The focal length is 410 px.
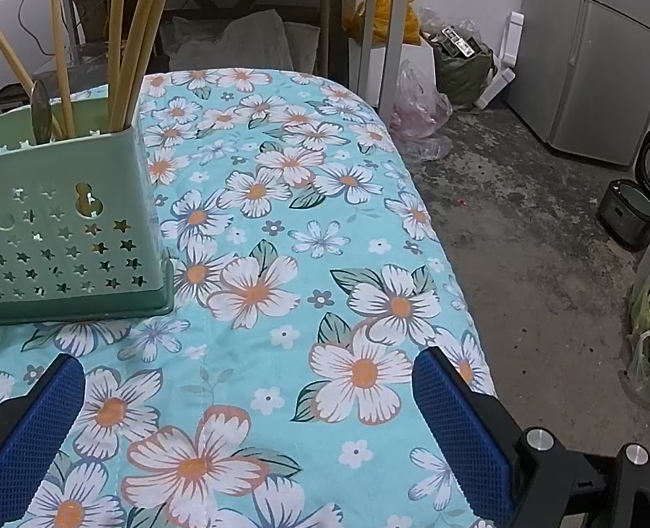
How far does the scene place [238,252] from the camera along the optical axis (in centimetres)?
31.9

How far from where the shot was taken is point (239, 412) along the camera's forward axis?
225 mm

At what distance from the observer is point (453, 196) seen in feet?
4.375

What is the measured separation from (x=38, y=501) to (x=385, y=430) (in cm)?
20.7

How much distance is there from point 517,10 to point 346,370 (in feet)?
7.628

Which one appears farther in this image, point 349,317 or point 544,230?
point 544,230

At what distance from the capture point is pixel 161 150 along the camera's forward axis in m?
0.413

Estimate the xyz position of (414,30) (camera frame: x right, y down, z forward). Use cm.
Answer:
(44.3, -101.7, 157.9)

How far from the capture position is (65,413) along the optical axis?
0.273 ft

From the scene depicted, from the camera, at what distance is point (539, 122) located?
5.613ft

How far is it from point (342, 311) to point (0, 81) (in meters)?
2.034

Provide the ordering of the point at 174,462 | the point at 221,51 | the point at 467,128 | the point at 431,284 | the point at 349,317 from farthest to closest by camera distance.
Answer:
the point at 467,128 > the point at 221,51 > the point at 431,284 > the point at 349,317 > the point at 174,462

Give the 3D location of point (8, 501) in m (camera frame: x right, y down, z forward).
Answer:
(-0.057, 0.048, 0.050)

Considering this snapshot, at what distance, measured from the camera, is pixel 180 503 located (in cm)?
18.3

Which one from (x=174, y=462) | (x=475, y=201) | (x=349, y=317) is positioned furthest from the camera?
(x=475, y=201)

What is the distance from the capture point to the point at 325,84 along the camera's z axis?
580mm

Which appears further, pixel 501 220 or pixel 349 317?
pixel 501 220

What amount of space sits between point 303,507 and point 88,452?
127 mm

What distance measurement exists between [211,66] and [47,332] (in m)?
1.164

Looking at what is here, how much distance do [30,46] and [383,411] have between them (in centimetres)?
220.1

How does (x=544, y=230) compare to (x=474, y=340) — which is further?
(x=544, y=230)

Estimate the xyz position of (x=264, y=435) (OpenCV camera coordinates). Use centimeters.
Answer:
(-3.1, 9.8, 21.7)

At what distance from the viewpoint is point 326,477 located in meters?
0.203
